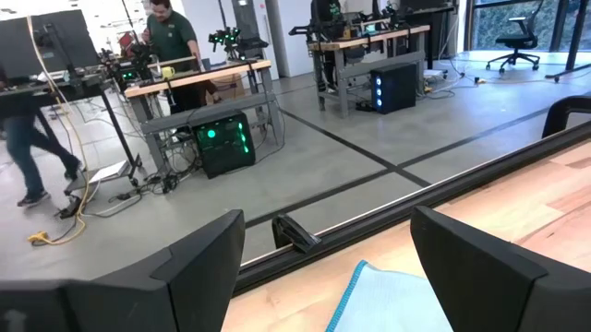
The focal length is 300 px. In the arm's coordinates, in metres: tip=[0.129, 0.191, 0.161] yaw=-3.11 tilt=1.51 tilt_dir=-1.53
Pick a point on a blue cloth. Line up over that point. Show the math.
Blue cloth: pixel (389, 303)
Spot straight below the gripper: below the picture
Error right in the picture ≈ 0.051 m
Error up in the picture ≈ 0.108 m
Picture right, in the arm's axes = (cos(yaw), sin(yaw)) = (cos(-3.11), sin(-3.11)) = (-1.000, -0.032)
Picture up, in the arm's axes = (-sin(yaw), cos(yaw)) = (0.032, -1.000)
Move = error right × picture right + error up × picture up = 0.051 × (-1.000, -0.032) + 0.108 × (0.032, -1.000) = (-0.048, -0.110) m
New position = tip + move = (0.129, 0.191) + (-0.048, -0.110) = (0.081, 0.081) m
Length of the move = √((-0.048)² + (-0.110)²) = 0.120 m
Lined up before moving (within 0.02 m)? 0.120 ≥ 0.02, so no
